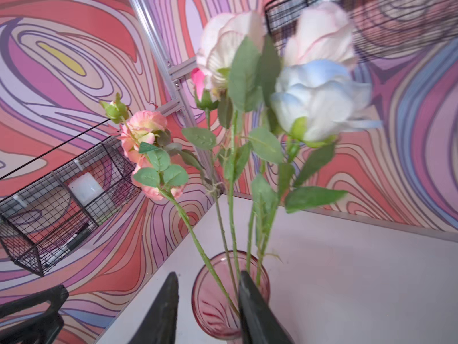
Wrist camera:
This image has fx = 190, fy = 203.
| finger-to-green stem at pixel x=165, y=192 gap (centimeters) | 17.5 |
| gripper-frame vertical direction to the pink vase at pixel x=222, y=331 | down |
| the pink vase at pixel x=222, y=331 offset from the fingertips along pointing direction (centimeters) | 4.9 |
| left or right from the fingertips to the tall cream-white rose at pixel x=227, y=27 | right |
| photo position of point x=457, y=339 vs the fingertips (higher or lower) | lower |
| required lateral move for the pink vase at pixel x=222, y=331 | right |
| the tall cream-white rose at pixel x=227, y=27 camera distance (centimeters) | 18.4 |
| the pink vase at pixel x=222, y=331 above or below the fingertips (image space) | below |
